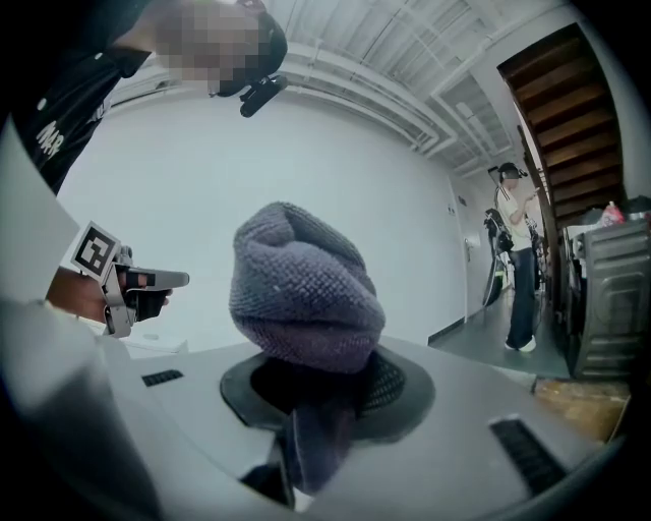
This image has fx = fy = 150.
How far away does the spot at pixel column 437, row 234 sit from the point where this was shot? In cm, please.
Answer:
That's 147.1 cm.
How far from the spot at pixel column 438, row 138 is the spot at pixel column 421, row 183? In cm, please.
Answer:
They're about 64.8 cm apart.
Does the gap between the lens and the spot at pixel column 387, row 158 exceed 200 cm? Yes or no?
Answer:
no
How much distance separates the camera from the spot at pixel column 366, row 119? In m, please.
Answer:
1.327 m from the camera.
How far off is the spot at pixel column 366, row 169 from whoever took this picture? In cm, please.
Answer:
I'd estimate 119.9 cm.
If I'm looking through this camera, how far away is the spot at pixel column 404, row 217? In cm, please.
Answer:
It's 128.7 cm away.
